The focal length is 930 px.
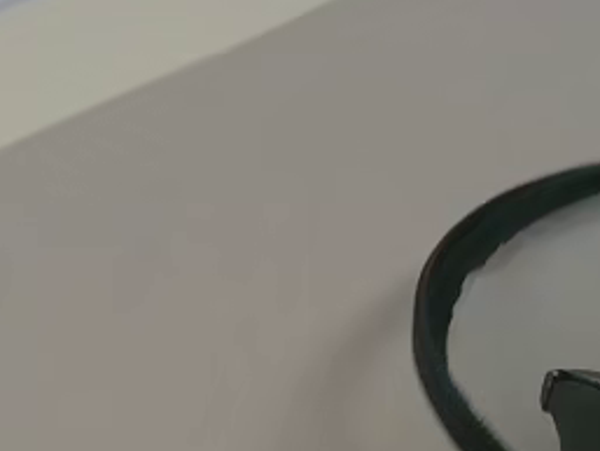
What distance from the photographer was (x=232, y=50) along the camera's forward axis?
48.3cm

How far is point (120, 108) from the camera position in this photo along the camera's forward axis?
472 millimetres

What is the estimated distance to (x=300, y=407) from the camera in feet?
0.869

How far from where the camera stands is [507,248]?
0.961 ft

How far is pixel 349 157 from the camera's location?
0.366 m

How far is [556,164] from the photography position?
1.053 ft
